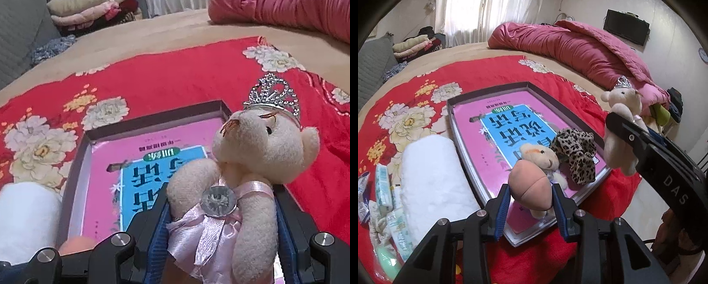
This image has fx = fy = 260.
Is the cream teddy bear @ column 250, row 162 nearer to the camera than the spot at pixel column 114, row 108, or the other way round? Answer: the cream teddy bear @ column 250, row 162
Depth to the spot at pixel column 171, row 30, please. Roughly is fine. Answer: about 116 centimetres
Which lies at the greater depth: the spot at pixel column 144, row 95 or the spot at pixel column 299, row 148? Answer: the spot at pixel column 144, row 95
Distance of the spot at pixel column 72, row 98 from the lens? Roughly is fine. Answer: about 63 centimetres
